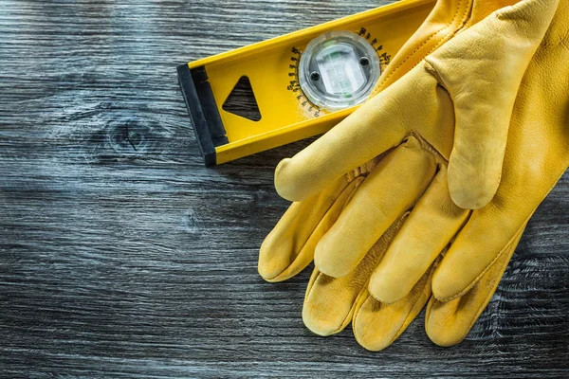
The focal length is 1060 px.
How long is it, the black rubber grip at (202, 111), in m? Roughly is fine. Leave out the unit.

0.06

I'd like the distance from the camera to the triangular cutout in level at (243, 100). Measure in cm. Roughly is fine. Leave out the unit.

62

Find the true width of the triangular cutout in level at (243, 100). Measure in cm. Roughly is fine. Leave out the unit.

2

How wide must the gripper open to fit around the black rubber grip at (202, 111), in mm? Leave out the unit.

16

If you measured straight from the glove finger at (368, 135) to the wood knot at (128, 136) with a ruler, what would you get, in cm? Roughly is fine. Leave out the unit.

17

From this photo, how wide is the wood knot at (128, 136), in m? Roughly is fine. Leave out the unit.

0.02

